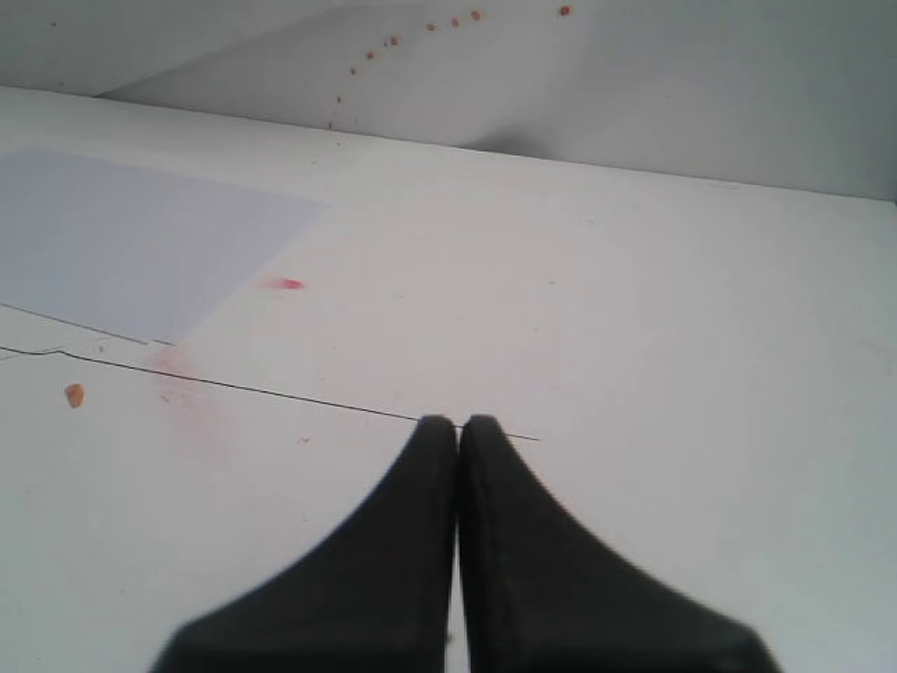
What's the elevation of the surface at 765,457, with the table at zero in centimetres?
0.0
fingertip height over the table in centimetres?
17.7
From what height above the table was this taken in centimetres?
27.4
